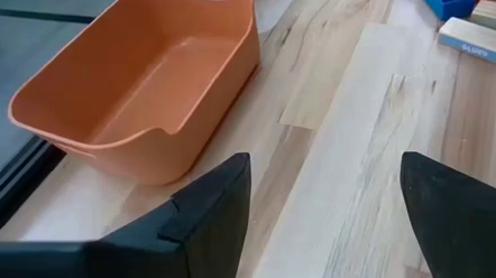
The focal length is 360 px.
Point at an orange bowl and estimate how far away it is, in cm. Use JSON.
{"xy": [144, 71], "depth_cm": 39.2}
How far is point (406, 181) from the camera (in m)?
0.102
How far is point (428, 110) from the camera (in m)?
0.299
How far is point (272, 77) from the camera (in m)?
0.361
